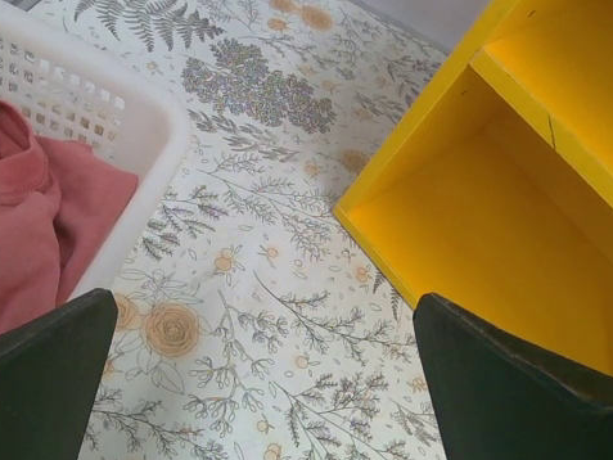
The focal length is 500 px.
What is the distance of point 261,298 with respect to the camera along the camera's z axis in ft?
1.235

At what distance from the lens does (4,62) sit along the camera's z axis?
0.301 m

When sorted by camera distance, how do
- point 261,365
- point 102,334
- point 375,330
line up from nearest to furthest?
point 102,334 < point 261,365 < point 375,330

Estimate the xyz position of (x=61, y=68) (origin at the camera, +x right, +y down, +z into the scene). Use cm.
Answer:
(-15.1, -9.9, 29.9)

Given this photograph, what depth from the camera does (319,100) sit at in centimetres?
50.9

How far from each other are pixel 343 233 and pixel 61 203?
23.1 cm

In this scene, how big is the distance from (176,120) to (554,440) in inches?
10.41

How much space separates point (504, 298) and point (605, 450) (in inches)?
15.87

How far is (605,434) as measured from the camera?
2.68 inches

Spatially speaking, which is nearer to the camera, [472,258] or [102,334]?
[102,334]

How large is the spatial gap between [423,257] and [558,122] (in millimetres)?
187

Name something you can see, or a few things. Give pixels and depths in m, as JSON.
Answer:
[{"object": "white laundry basket", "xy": [52, 82], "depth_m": 0.305}, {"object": "counter", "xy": [256, 365], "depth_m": 0.349}]

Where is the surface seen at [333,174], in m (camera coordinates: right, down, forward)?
(0.024, -0.051, 0.467)

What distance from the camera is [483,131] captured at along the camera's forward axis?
1.815 ft

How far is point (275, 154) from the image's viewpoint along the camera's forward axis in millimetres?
453

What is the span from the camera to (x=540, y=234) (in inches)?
19.83

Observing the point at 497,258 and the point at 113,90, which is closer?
the point at 113,90

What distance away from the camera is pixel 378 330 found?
39.9 centimetres
